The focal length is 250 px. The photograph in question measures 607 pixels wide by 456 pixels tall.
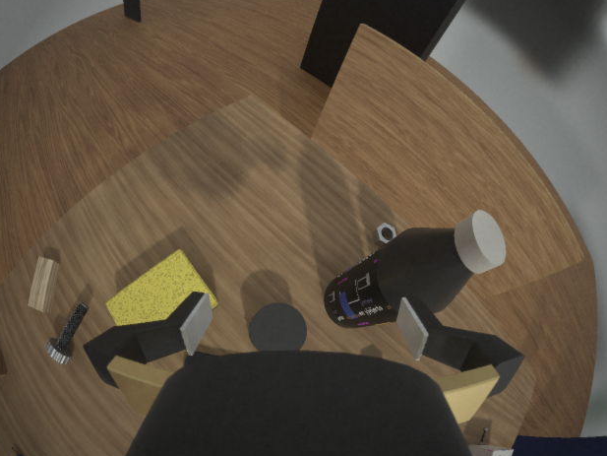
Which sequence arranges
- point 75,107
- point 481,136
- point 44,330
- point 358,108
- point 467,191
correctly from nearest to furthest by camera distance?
point 44,330, point 481,136, point 467,191, point 358,108, point 75,107

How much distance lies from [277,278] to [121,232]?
0.174m

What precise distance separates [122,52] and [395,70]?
228.3 cm

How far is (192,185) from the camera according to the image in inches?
10.13

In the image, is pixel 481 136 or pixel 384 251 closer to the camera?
pixel 384 251

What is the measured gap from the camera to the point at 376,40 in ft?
1.348

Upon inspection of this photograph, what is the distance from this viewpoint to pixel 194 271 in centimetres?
19.2

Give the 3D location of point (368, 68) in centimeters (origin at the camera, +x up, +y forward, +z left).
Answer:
(36.0, 47.0, -14.7)

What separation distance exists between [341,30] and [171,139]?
1.582 metres

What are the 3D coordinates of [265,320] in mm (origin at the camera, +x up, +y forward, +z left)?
(-75, 190, 31)

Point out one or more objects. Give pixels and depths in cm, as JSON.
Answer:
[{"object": "block", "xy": [43, 285], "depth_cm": 14.9}, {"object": "nut", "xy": [387, 231], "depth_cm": 29.2}, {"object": "bottle", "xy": [415, 271], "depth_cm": 12.6}, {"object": "sponge", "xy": [157, 292], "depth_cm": 17.6}, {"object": "bolt", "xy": [61, 346], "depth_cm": 13.2}, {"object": "cylinder", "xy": [277, 328], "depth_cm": 19.0}]

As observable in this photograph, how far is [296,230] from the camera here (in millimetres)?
268

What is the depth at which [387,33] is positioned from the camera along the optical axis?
3.624 ft

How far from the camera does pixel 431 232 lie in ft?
0.425

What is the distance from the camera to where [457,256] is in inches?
4.25

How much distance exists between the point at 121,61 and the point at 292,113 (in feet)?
5.026

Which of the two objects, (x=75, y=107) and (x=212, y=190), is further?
(x=75, y=107)

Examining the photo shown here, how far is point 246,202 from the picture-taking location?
266mm
